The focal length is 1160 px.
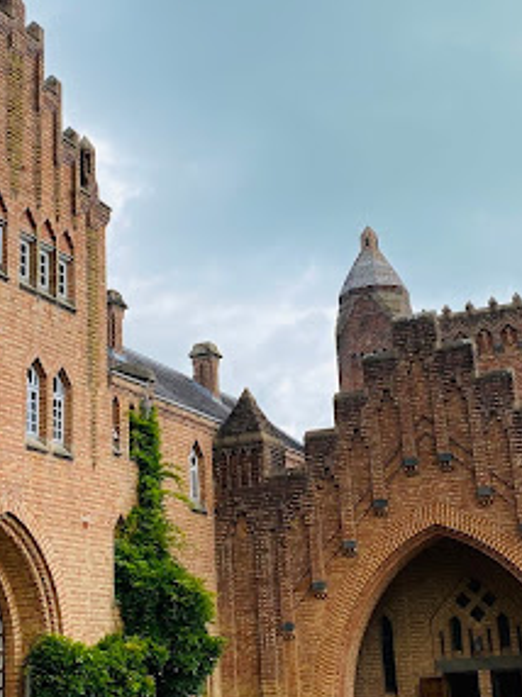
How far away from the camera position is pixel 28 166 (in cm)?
2392

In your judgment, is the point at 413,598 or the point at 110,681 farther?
the point at 413,598

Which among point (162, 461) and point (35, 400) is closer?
point (35, 400)

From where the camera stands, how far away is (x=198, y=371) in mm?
40008

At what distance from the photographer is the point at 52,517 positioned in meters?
22.6

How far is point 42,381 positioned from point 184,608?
6004 mm

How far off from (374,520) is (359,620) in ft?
7.88

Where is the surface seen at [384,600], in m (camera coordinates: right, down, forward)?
(3.17, 6.47, 30.24)

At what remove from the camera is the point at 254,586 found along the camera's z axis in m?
29.0

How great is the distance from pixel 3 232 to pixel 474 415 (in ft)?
38.4

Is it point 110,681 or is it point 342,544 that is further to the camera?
point 342,544

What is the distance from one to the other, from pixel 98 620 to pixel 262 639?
19.9ft

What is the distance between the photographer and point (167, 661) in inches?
974

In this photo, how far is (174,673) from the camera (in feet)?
82.0

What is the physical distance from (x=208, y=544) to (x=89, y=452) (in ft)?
20.0

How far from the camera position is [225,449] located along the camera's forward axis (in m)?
30.0

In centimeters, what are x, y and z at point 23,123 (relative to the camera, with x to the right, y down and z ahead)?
(-492, -467, 2389)

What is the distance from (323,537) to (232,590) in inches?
108

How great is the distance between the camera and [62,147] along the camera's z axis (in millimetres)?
25384

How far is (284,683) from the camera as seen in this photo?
28099 millimetres

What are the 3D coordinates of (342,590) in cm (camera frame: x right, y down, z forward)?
(195, 577, 2806)
